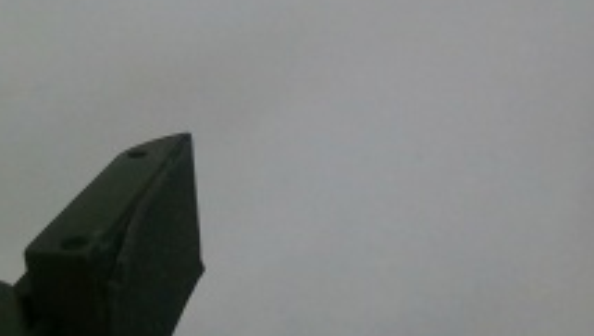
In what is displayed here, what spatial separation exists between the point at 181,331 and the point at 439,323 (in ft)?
0.304

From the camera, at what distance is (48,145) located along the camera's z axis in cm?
19.9

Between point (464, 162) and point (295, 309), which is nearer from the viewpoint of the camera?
point (295, 309)

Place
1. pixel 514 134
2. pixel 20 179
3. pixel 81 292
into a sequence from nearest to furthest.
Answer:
pixel 81 292, pixel 20 179, pixel 514 134

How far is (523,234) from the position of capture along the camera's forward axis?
0.797 feet

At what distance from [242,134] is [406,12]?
99 millimetres

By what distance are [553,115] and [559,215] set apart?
1.92 inches

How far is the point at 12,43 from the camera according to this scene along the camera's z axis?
0.207 metres

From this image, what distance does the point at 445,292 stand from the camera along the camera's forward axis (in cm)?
22.3

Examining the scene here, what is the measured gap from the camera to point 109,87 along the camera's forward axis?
211 millimetres

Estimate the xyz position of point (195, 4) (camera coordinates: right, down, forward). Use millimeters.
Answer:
(-38, -62, 233)

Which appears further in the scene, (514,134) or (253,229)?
(514,134)

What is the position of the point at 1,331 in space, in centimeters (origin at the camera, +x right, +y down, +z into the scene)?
(-3.0, 1.7, 6.4)

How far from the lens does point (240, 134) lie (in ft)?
0.721

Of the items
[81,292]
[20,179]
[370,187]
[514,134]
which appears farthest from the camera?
[514,134]

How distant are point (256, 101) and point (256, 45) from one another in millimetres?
24

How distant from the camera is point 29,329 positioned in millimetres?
69

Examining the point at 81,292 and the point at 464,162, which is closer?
the point at 81,292

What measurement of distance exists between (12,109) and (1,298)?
14.7cm

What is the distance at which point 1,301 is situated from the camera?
6.9 centimetres

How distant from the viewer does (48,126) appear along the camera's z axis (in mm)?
201

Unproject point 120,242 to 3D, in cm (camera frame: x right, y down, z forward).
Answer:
(-2.1, 0.9, 7.3)

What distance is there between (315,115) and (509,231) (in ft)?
0.305
